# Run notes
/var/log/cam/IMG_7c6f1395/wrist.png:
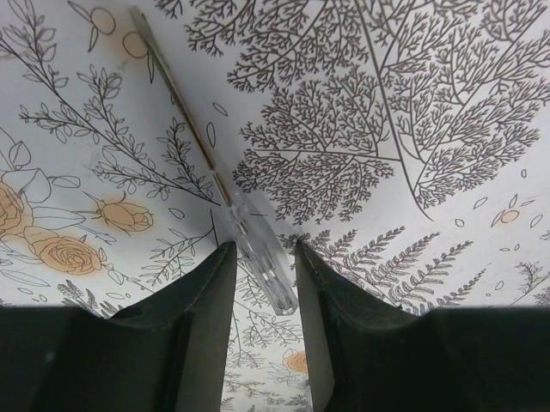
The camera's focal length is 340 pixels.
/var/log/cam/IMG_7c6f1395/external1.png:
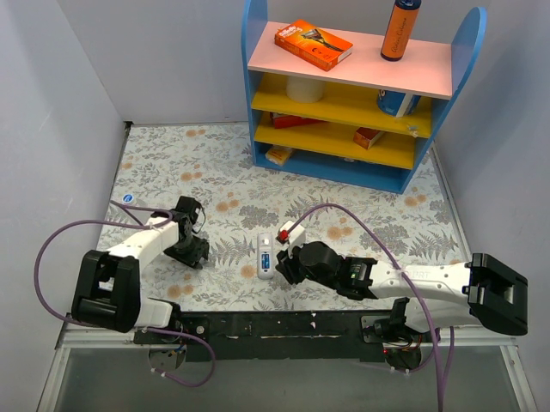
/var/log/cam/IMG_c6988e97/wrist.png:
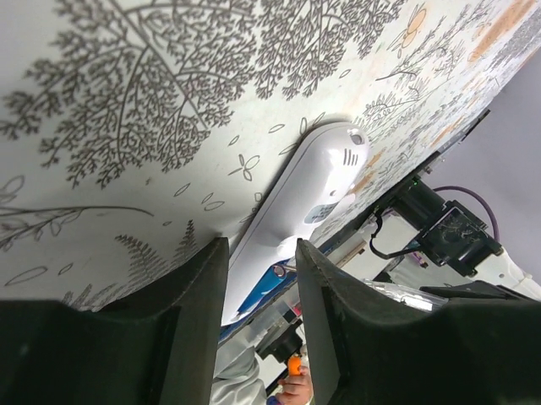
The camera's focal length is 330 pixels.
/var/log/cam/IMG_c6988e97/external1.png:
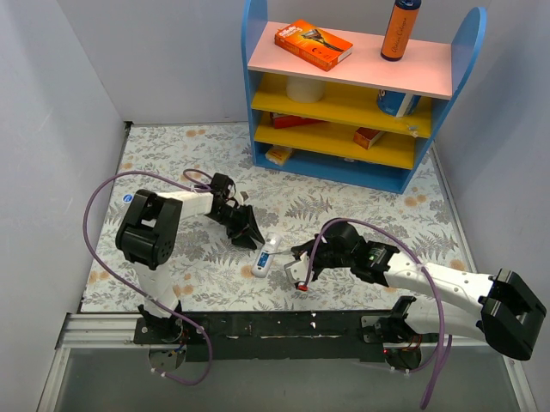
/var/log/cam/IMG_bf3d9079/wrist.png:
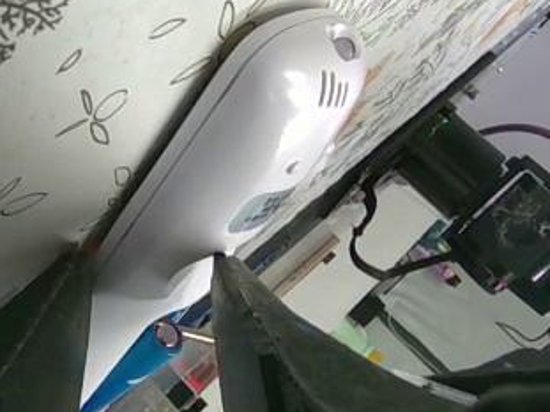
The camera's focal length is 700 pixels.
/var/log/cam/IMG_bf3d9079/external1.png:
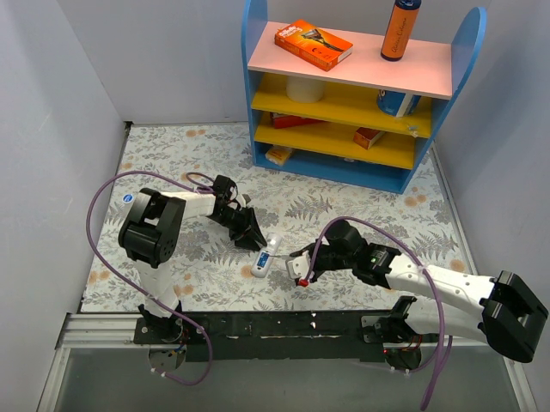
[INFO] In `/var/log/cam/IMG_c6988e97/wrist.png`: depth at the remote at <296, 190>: 13.9 centimeters
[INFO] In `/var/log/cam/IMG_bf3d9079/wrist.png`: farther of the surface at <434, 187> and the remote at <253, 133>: The surface at <434, 187>
